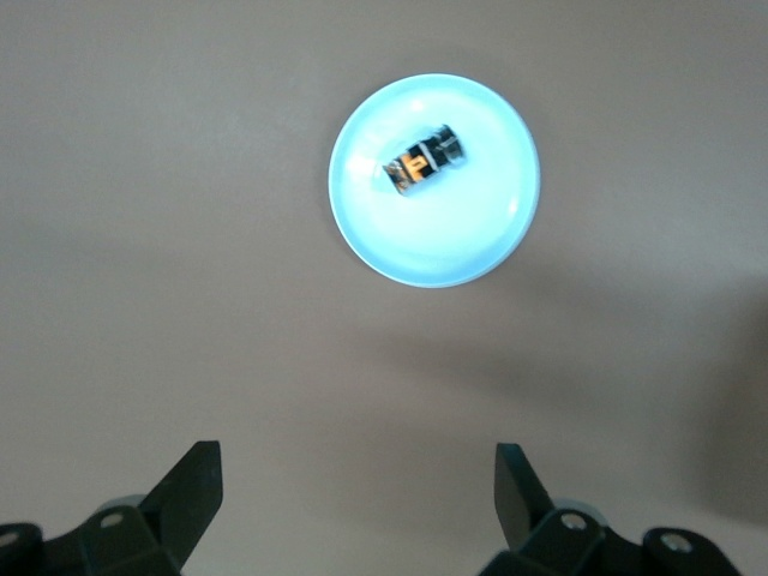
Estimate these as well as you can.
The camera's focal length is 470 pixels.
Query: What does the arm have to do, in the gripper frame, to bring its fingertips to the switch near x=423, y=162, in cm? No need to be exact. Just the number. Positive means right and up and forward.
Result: (+4, +15, +25)
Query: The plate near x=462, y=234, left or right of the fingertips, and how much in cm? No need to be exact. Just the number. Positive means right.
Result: +8
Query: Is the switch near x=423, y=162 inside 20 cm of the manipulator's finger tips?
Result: no
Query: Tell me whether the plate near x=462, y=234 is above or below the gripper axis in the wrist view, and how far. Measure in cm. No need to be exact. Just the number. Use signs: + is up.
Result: +9
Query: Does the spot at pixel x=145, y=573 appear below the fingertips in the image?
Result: yes
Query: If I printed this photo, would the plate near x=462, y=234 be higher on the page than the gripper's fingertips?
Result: yes
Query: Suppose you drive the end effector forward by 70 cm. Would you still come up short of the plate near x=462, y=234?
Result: no
